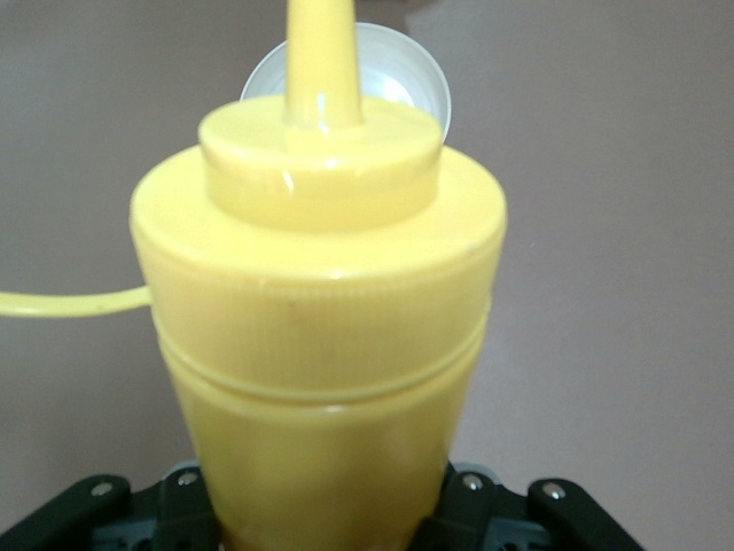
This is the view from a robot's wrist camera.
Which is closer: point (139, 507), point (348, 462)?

point (348, 462)

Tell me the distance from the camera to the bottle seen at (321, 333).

about 6.8 cm

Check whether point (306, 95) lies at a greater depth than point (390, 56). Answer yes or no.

no

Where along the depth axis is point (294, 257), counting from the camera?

about 6.6 cm

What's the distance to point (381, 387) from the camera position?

about 7.9 cm

